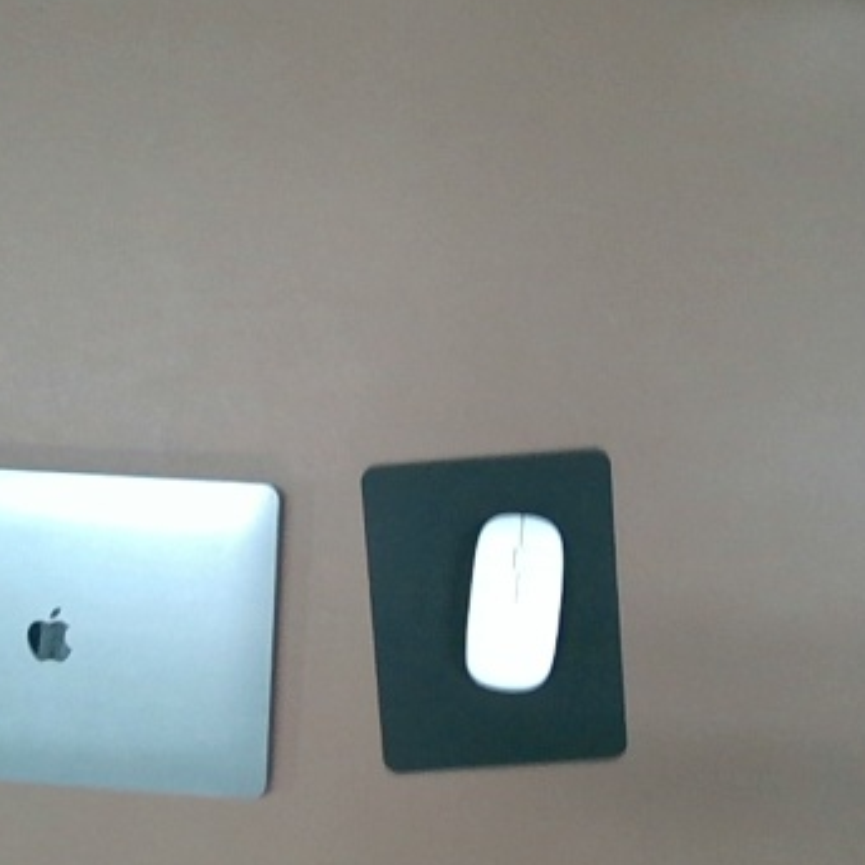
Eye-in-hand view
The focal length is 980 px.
Operator: Going straight to the white mouse from the apple logo, does the wrist move toward the image's right or left side?
Robot: right
Operator: If I tell you to grab whichever is farther right in the image, which do you take, the white mouse or the apple logo?
Robot: the white mouse
